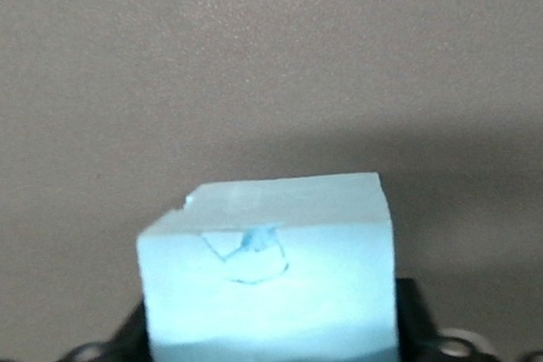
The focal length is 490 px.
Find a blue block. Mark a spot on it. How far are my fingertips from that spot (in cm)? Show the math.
Where the fingertips would meet: pixel (287, 320), depth ≈ 16.4 cm
Blue block: pixel (268, 278), depth ≈ 10.5 cm
Forward = object depth - fingertip depth = 10.5 - 16.4 = -5.9 cm
Right of the fingertips ≈ 0.0 cm
Down from the fingertips ≈ -3.1 cm
Total distance = √(forward² + right² + down²) = √((-5.9)² + 0.0² + (-3.1)²) = 6.7 cm
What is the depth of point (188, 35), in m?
0.16
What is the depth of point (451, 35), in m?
0.16
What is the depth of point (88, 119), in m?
0.17
